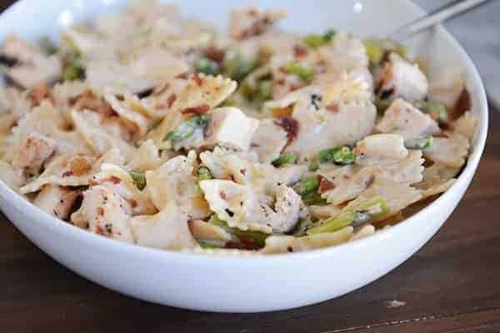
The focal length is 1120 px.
Q1. Find the distance between the green vegetable at (x=353, y=216) and the chicken chunk at (x=407, y=121).
[A] 0.227 m
[B] 0.068 m
[C] 0.124 m
A1. B

Q2. I need to know which is nearer the camera, the bacon bit at (x=92, y=103) or the green vegetable at (x=353, y=216).
[A] the green vegetable
[B] the bacon bit
A2. A

Q3. Which lies at a shorter distance from the camera: the point at (x=426, y=35) or the point at (x=288, y=141)?
[A] the point at (x=426, y=35)
[B] the point at (x=288, y=141)
A3. B

Q4. What is the direct line distance between the bacon bit at (x=92, y=103) and the farfalle pasta piece at (x=70, y=171)?
[A] 0.030 m
[B] 0.062 m
A4. B

Q5. Please estimate how far the point at (x=267, y=161) lies from the point at (x=277, y=1).
[A] 0.473 m
[B] 0.821 m
[C] 0.158 m
[D] 0.273 m
A5. C

Q6. Can you tell how far the farfalle pasta piece at (x=70, y=171) is from the camera?
[A] 0.240 m
[B] 0.455 m
[C] 0.863 m
[D] 0.126 m
A6. B

